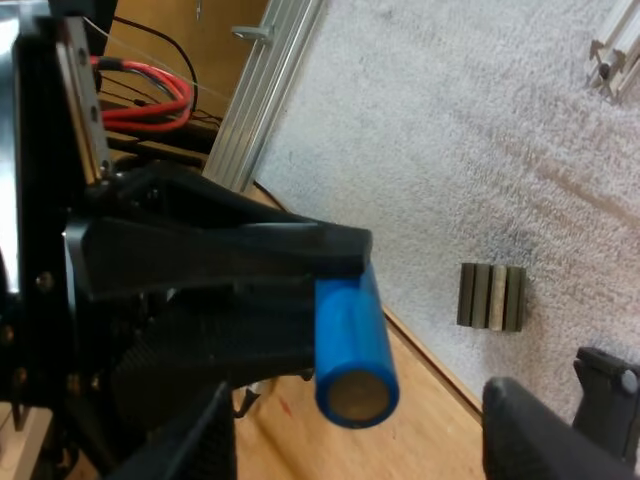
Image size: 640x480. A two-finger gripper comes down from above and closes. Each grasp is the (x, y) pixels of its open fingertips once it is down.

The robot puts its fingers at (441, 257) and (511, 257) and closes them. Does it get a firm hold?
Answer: No

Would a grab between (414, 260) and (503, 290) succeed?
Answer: No

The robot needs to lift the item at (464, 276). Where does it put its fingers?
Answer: [[455, 284], [559, 321]]

